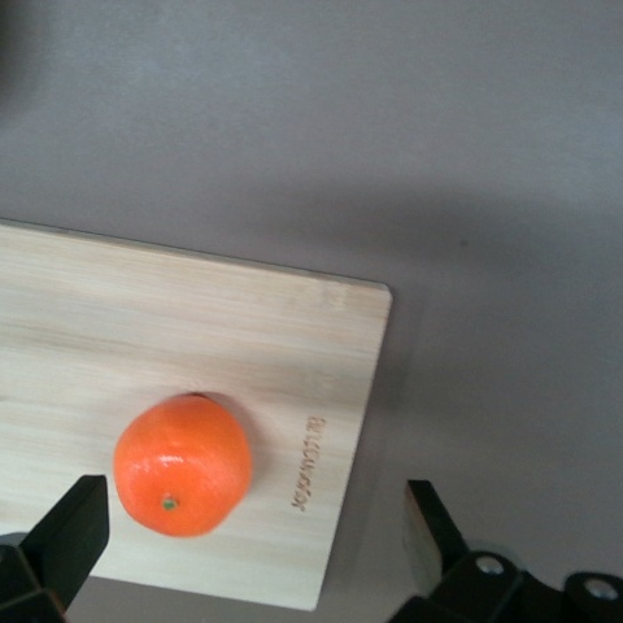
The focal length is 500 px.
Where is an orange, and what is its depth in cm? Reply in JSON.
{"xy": [182, 457], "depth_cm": 25.7}
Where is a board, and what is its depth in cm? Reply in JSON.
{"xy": [66, 331], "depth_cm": 29.0}
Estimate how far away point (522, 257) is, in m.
0.281
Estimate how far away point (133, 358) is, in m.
0.294
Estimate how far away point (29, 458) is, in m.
0.320
